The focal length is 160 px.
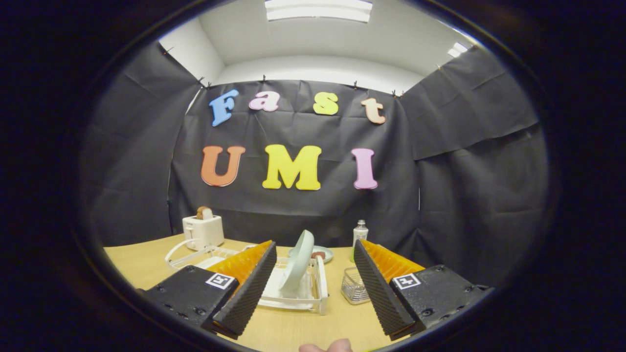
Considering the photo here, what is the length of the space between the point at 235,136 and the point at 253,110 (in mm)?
263

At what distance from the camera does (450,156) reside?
68.0 centimetres

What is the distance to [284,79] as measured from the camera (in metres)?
1.06

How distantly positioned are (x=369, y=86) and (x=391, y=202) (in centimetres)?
117.0

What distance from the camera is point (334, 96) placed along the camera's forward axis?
3.576ft

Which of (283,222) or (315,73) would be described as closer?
(283,222)

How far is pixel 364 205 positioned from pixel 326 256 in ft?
1.57

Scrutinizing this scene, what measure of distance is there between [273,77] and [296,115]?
0.61 m

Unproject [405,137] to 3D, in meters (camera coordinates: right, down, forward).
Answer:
(0.673, -0.371, 1.027)

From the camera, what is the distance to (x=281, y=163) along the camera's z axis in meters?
0.95

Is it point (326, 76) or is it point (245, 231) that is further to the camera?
point (326, 76)

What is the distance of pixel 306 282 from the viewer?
14.37 inches

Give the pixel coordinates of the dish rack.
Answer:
[320,294]

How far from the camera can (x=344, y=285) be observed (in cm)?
32.3

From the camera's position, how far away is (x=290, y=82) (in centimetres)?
106.2

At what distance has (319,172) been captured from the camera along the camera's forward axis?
0.97m

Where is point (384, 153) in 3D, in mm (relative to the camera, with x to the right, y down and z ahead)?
(460, -207, 1008)

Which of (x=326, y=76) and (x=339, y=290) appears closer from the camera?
(x=339, y=290)
